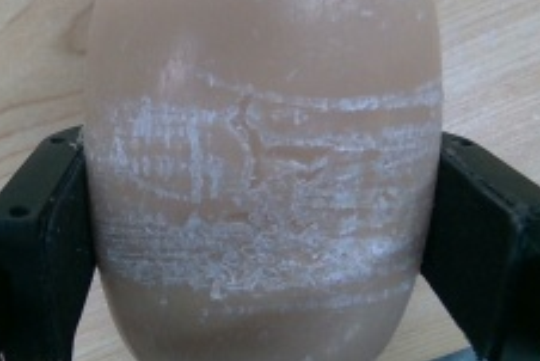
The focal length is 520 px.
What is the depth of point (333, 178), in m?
0.08
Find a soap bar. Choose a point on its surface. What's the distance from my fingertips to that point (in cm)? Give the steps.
Where the fingertips would meet: at (247, 185), depth ≈ 11.2 cm
Soap bar: at (261, 72), depth ≈ 7.3 cm
Forward = object depth − fingertip depth = 7.3 − 11.2 = -3.9 cm
Right of the fingertips ≈ -0.2 cm
Down from the fingertips ≈ -1.8 cm
Total distance = √(forward² + right² + down²) = √((-3.9)² + (-0.2)² + (-1.8)²) = 4.3 cm
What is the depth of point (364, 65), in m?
0.08
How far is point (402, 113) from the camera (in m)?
0.08
